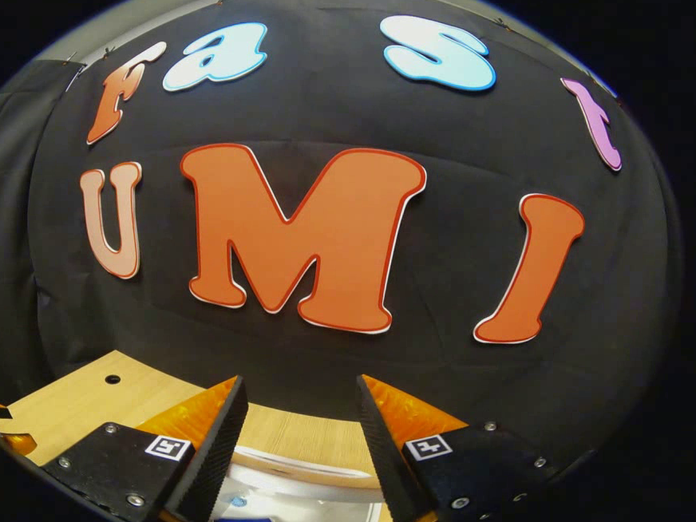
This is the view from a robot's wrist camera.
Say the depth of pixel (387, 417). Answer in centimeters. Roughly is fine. Depth: 9 centimeters.
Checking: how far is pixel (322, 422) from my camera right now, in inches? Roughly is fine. Depth: 21 inches.
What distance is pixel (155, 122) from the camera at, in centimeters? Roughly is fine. Looks like 31 centimeters.
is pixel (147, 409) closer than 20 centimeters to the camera No.
